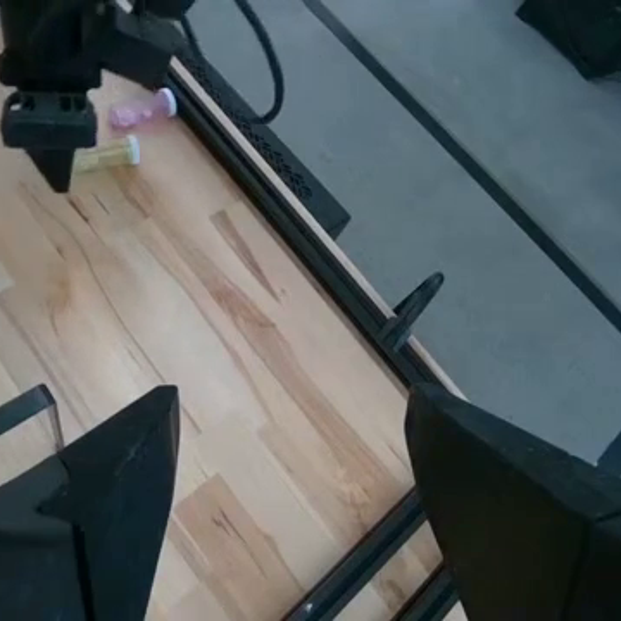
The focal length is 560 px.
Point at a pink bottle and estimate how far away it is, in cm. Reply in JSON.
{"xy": [135, 112], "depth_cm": 55.9}
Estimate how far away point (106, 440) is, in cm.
8.0
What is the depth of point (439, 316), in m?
1.672
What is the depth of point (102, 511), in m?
0.065
